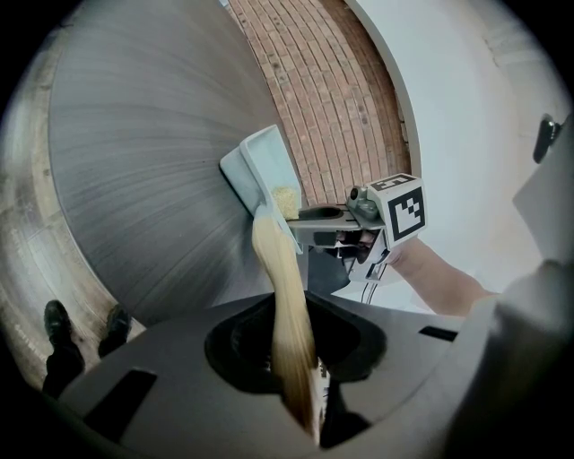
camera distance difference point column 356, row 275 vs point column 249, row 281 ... 6.3cm
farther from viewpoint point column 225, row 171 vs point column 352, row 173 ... point column 352, row 173
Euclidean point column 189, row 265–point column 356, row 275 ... 20.3cm
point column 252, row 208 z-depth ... 13.0cm
